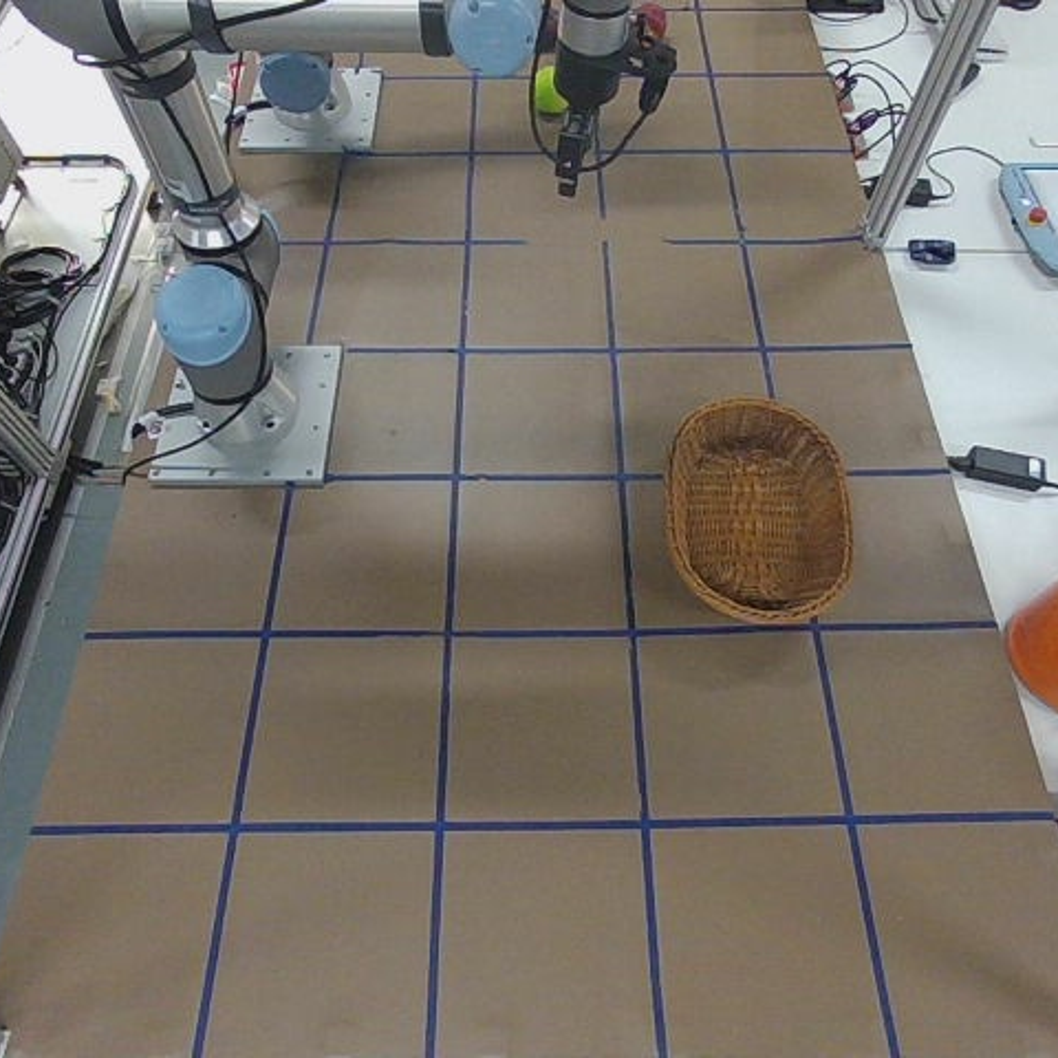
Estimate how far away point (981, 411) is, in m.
1.33
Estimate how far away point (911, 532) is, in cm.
113.0
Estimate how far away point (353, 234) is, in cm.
143.6
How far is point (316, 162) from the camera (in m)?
1.53
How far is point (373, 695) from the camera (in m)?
1.03
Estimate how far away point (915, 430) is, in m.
1.22
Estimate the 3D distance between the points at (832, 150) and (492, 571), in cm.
107.8
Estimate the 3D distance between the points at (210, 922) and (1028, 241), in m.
1.69
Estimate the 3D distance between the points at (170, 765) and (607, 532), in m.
0.63
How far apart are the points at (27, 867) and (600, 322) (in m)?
1.07
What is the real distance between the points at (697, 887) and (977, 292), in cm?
116.1
